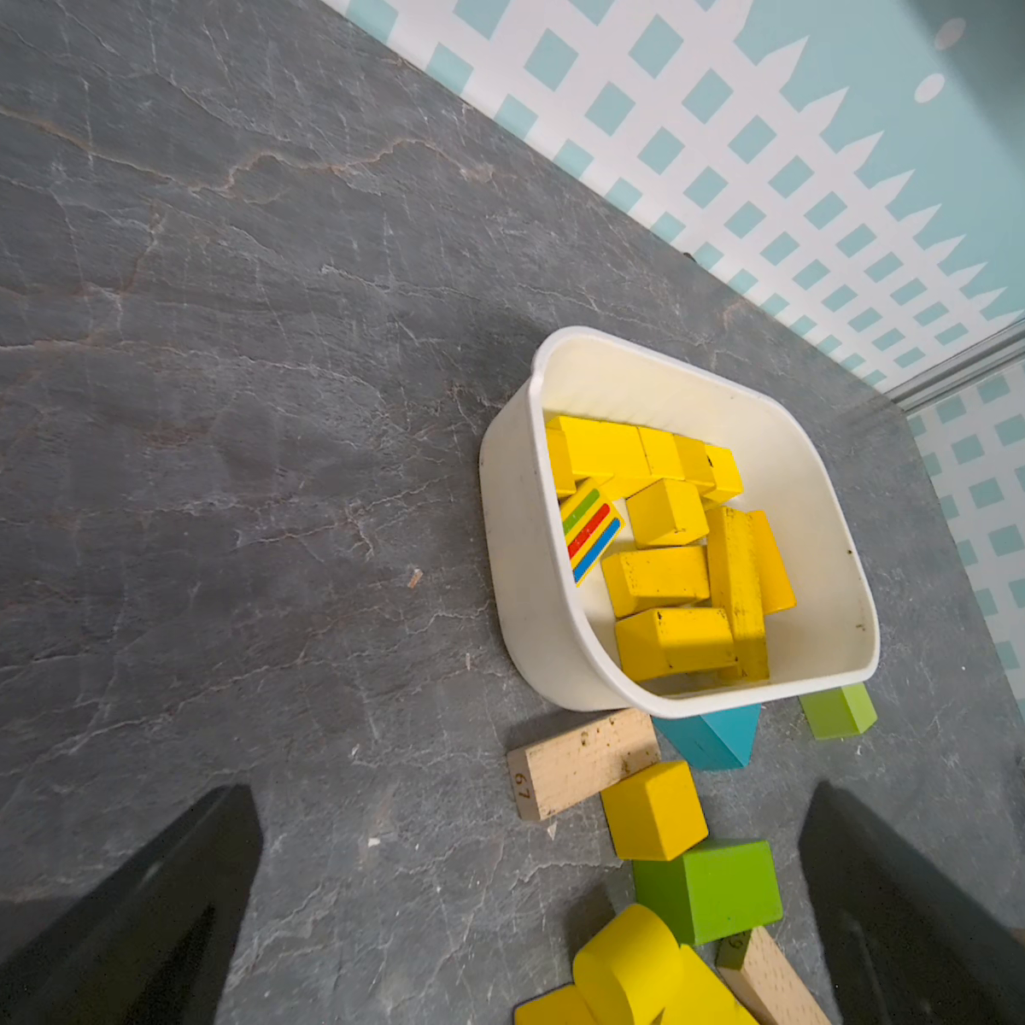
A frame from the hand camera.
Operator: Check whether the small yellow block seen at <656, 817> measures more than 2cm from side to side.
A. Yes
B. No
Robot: A
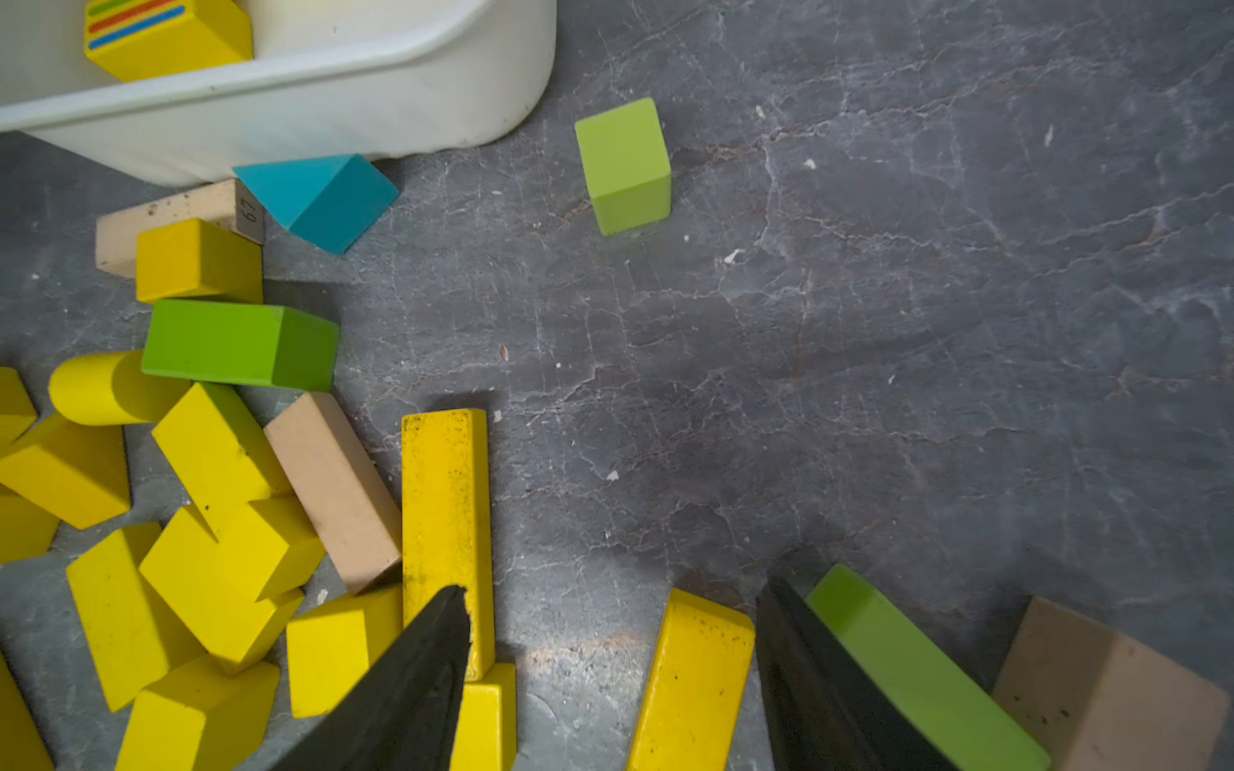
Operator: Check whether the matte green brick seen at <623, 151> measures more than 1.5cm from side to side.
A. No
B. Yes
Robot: B
